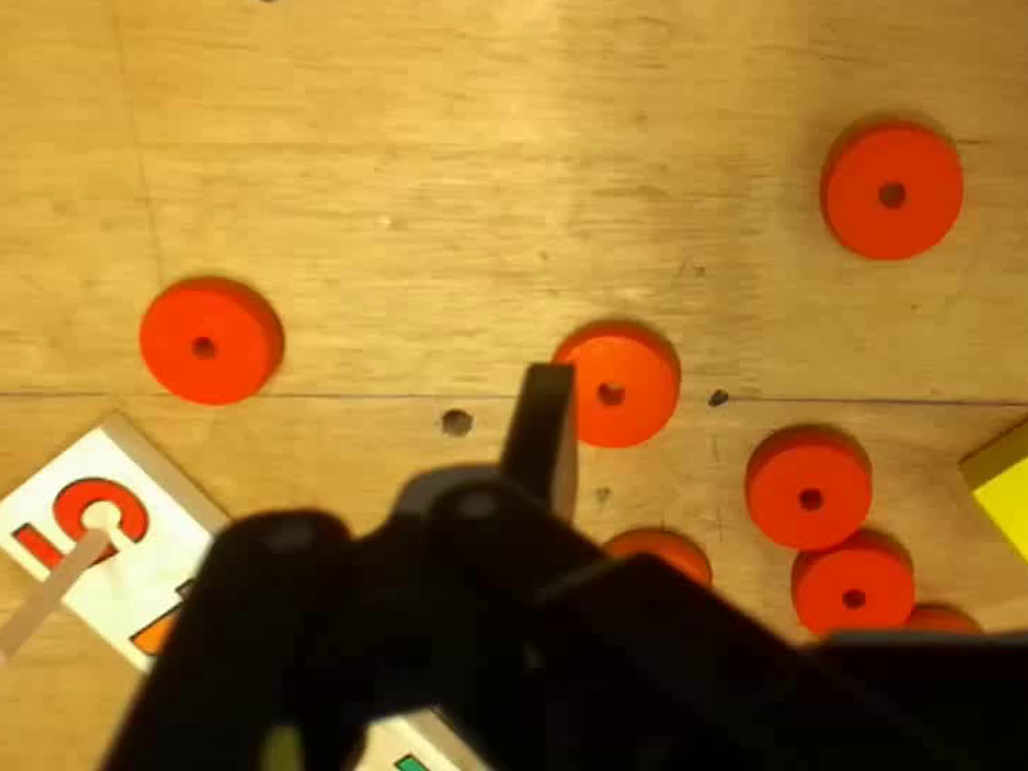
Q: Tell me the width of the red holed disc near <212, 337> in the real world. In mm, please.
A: Probably around 38 millimetres.
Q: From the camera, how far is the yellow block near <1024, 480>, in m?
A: It's about 0.292 metres away.
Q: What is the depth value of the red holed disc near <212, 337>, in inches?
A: I'd say 11.3 inches.
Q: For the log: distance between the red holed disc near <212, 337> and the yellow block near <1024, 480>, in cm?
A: It comes to 22.8 centimetres.
